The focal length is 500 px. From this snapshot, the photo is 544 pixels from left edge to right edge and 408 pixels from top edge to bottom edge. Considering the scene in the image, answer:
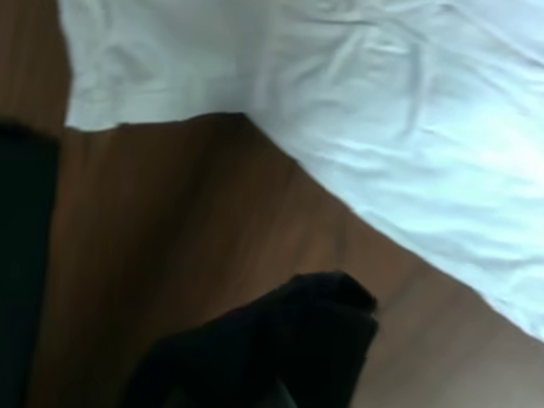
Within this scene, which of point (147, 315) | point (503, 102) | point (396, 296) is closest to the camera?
point (503, 102)

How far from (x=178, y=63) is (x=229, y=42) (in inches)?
1.71

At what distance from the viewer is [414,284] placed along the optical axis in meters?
0.302

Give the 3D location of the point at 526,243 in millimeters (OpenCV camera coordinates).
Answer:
(135, 21, 279)

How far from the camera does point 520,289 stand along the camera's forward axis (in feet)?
0.929

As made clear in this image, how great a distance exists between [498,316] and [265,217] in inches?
5.68

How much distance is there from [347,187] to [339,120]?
0.040 m

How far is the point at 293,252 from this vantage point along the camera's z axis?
12.53 inches

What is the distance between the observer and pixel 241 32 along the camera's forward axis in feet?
0.950

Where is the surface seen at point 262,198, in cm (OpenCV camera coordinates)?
(-0.7, -0.4, 32.2)

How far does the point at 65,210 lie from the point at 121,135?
0.238 ft

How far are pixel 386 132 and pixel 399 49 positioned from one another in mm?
46

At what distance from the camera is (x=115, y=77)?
1.107 feet

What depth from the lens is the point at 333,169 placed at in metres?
0.294

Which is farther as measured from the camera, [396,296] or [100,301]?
[100,301]

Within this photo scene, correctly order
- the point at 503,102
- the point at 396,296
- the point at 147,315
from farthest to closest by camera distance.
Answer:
the point at 147,315 → the point at 396,296 → the point at 503,102

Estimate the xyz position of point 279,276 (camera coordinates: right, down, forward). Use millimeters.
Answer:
(4, 46, 320)

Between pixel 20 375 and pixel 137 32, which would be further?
pixel 20 375

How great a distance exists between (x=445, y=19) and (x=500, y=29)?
0.028 metres

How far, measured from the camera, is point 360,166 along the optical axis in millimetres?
288

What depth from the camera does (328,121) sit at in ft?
0.937

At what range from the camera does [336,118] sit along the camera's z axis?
0.931ft

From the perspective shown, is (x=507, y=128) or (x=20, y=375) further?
(x=20, y=375)
